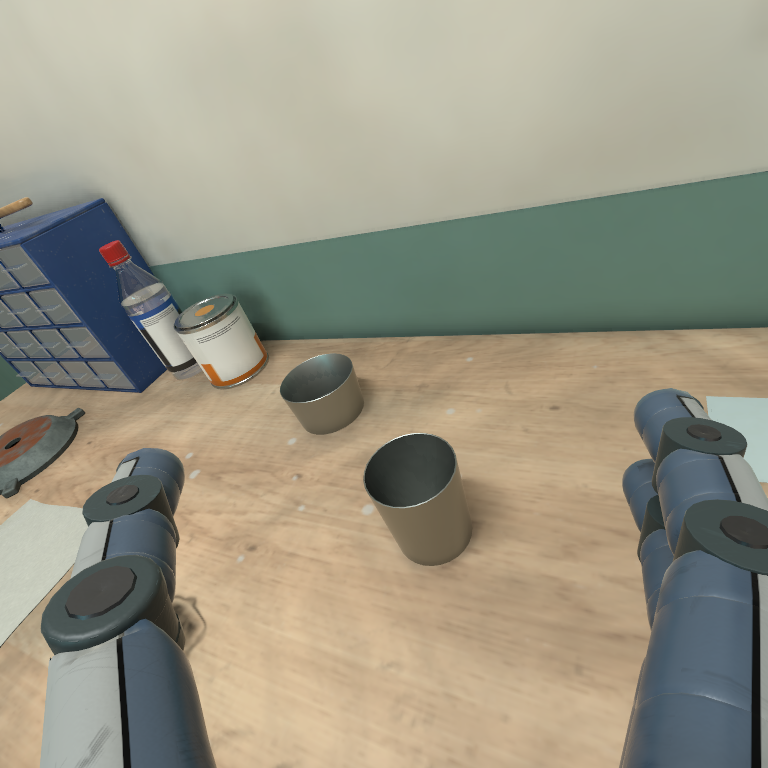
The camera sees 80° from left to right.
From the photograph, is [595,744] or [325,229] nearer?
[595,744]

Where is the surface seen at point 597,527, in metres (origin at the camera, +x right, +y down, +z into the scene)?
(0.180, 0.121, 0.387)

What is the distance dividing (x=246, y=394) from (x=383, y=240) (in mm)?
320

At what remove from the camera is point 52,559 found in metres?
0.561

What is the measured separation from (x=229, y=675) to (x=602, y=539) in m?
0.330

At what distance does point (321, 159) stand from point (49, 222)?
46.4 cm

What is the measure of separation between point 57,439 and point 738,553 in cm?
92.1

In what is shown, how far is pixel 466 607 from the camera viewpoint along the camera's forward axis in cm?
36.8

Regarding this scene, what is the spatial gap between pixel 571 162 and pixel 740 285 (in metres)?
0.224

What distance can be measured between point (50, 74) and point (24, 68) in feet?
0.162

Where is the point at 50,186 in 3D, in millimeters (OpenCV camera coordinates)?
(-591, -350, 814)

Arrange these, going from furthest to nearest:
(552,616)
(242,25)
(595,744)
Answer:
(242,25) → (552,616) → (595,744)

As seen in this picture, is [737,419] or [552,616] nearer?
[552,616]

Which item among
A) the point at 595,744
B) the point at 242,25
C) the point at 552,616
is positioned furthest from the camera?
the point at 242,25

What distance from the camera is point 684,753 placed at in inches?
1.63

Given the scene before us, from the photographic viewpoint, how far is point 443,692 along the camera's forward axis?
1.073ft

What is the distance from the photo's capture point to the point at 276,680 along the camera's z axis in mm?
369

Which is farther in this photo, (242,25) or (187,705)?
(242,25)

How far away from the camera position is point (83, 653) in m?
0.065

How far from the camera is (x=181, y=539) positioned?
0.523 meters

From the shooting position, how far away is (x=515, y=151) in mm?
490

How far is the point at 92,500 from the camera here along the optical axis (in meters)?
0.097

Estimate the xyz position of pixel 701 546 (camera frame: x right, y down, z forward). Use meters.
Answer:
(0.043, 0.022, 0.063)
